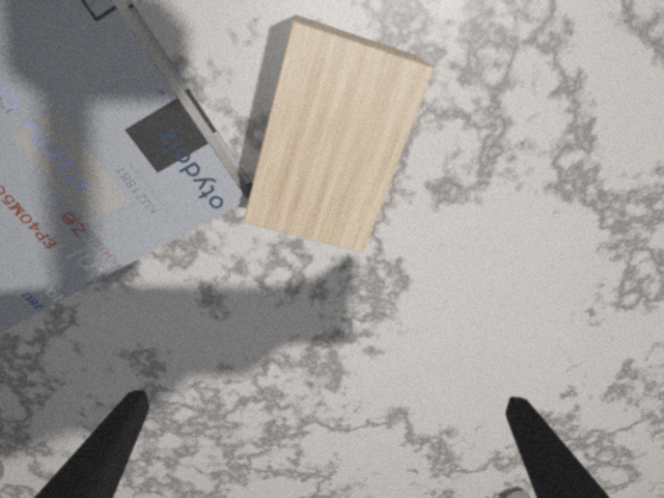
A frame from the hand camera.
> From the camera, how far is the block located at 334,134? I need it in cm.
17.8 centimetres
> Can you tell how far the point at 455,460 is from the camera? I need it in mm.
324 millimetres
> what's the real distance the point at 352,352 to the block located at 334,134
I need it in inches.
5.5 inches
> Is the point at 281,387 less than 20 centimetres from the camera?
No
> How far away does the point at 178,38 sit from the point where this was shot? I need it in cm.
19.4 centimetres
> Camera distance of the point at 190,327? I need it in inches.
10.4 inches
